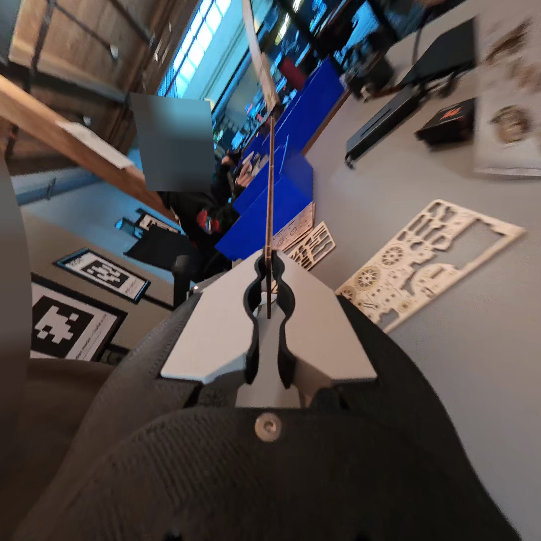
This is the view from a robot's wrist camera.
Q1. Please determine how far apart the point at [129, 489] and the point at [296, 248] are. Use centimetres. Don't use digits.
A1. Forty-three centimetres

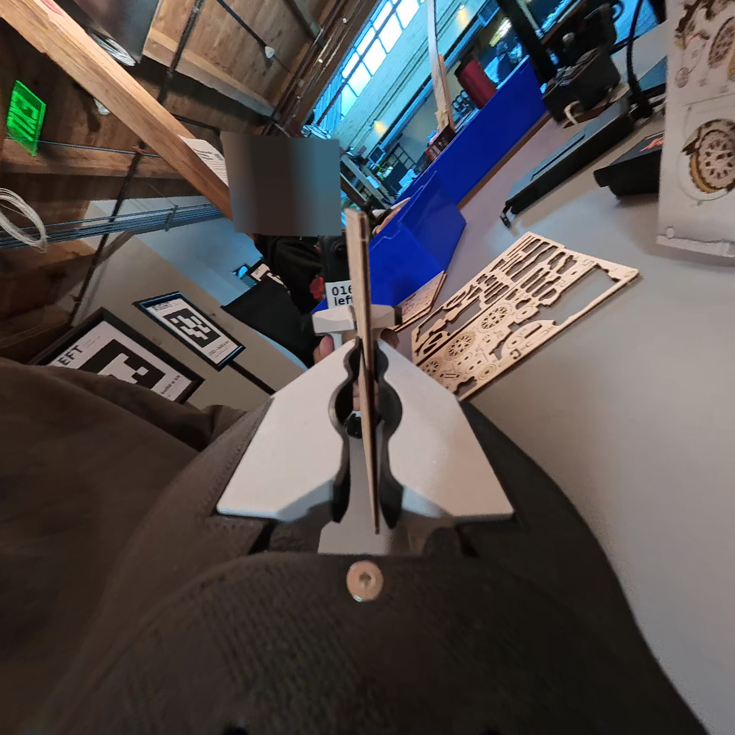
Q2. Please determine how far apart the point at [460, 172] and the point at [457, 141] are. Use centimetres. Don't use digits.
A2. Six centimetres

